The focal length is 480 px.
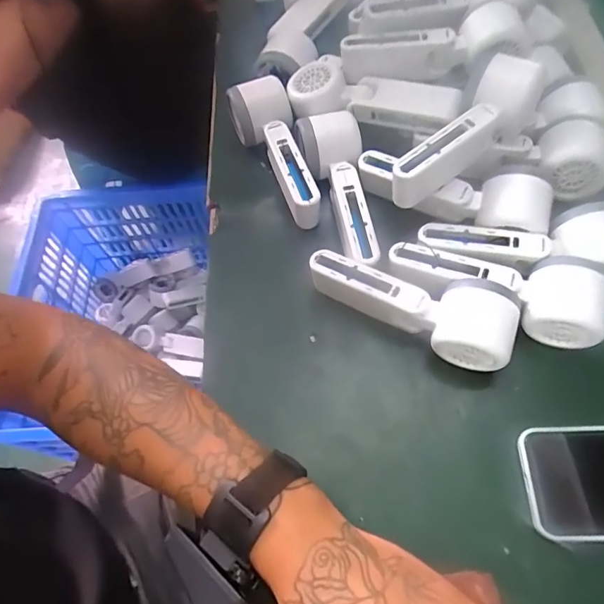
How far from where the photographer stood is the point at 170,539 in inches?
12.19

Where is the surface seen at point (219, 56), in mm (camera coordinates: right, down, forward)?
(-99, -294, 574)

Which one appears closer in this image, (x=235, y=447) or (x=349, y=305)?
(x=235, y=447)

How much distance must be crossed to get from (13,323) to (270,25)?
1.345 feet

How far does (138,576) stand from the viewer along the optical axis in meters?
0.450

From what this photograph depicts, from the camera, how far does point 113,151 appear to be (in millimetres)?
1006

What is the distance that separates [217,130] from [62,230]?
1.960ft

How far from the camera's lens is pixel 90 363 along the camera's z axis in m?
0.324

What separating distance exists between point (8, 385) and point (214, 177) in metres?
0.256

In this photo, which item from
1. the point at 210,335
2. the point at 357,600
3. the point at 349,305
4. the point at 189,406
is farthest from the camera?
the point at 210,335

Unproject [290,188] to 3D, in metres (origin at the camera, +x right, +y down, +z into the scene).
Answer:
(-0.010, -0.099, 0.419)

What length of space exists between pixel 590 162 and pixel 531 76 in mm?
86

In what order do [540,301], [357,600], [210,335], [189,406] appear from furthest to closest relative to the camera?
[210,335] > [540,301] > [189,406] > [357,600]

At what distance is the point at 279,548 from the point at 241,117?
365mm

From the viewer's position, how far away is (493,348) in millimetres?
344

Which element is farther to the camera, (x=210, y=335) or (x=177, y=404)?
(x=210, y=335)

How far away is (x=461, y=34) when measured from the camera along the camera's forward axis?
430mm

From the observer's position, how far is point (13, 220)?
4.263 ft

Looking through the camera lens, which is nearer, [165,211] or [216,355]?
[216,355]

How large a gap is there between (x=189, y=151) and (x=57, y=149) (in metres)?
0.503

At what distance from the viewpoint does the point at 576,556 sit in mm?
321

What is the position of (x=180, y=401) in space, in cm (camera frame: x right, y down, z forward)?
(-8.0, 6.5, 32.0)

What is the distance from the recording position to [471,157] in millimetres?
394
